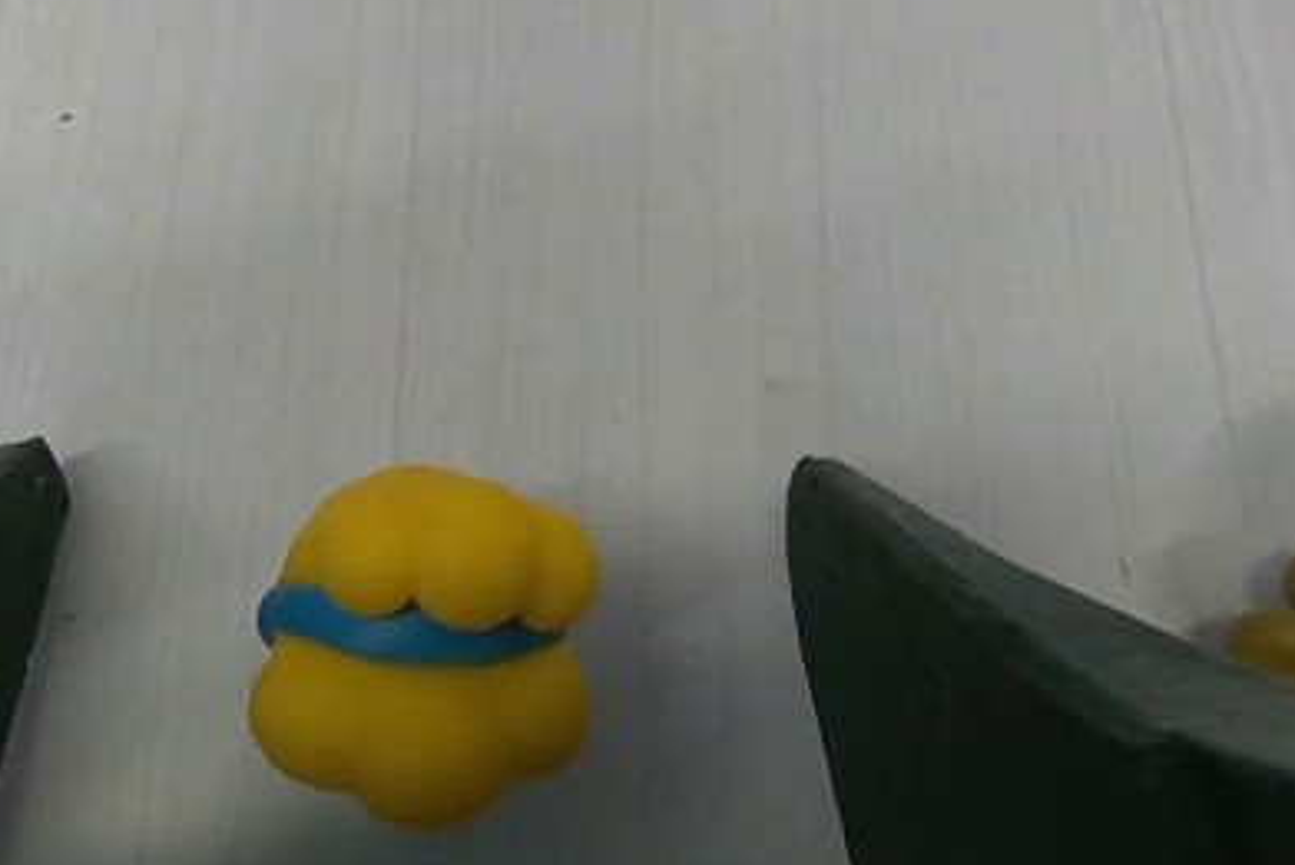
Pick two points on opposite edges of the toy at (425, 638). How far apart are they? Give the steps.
Actual span ≈ 3.3 cm
Edges: (408, 823), (442, 470)
Span in pixels = sqrt((442 - 408)^2 + (823 - 470)^2) = 355 px
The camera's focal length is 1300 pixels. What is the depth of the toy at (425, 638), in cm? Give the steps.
Depth = focal length * actual span / span in pixels = 1300 * 3.3 / 355 = 12.1 cm
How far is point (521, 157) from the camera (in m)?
0.179
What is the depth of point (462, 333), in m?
0.169
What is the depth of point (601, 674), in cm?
15.5
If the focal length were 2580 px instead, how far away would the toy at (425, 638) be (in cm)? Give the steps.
Depth = focal length * actual span / span in pixels = 2580 * 3.3 / 355 = 24.0 cm
